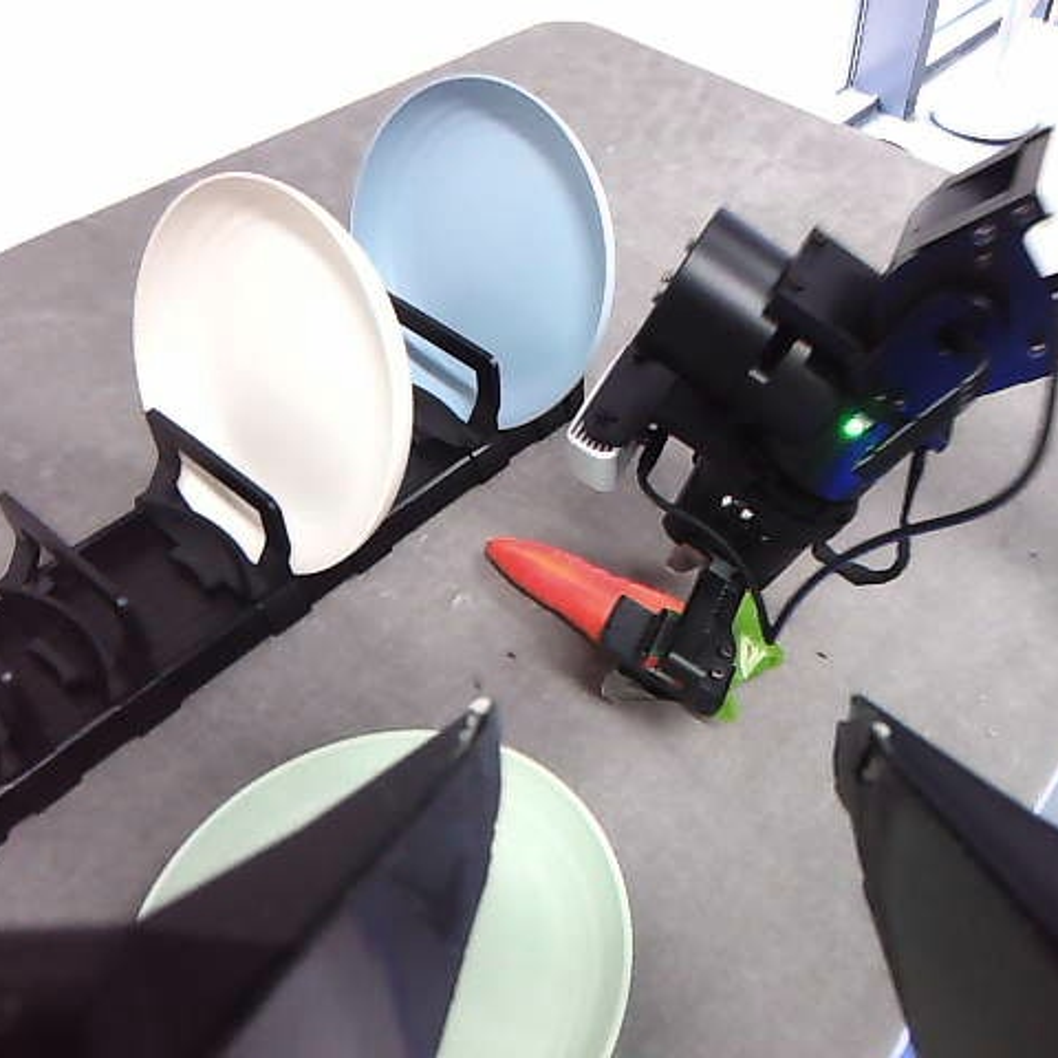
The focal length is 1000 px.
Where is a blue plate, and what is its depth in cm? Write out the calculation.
Position in the image: (483, 225)
Endpoints: (399, 109), (592, 349)
Apparent span = sqrt((592 - 399)^2 + (349 - 109)^2) = 308 px
Real span: about 17.9 cm
Depth = focal length * real span / apparent span = 1000 * 17.9 / 308 = 58.1 cm
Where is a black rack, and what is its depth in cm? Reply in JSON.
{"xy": [100, 629], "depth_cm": 50.2}
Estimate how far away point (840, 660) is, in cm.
54.3
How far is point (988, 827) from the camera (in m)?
0.094
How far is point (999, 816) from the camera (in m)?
0.097
